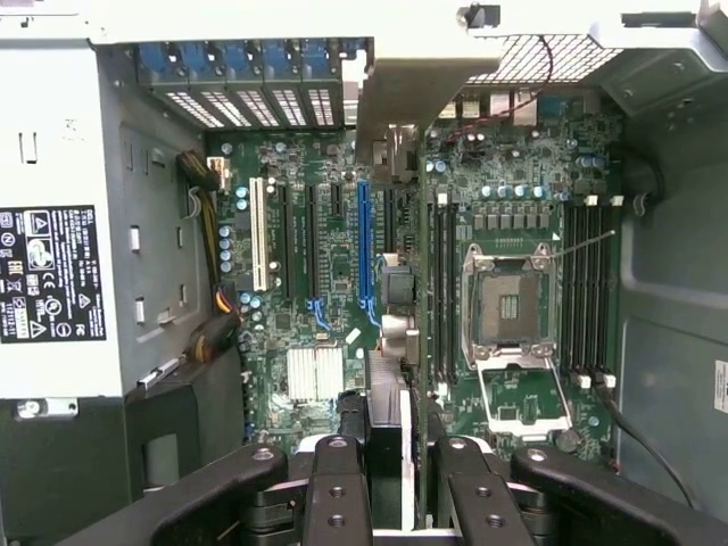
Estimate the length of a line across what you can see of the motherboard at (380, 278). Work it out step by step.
Actual size ≈ 31.5 cm
Edge pixels: (223, 278), (615, 278)
Apparent size = 615 - 223 = 392 px
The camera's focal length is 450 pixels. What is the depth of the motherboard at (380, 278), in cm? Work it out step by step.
Depth = focal length · actual size / apparent size = 450 · 31.5 / 392 = 36.2 cm
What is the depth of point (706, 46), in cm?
21.6
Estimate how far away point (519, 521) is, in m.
0.077
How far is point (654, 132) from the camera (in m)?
0.314
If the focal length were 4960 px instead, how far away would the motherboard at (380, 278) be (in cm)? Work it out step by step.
Depth = focal length · actual size / apparent size = 4960 · 31.5 / 392 = 398.6 cm
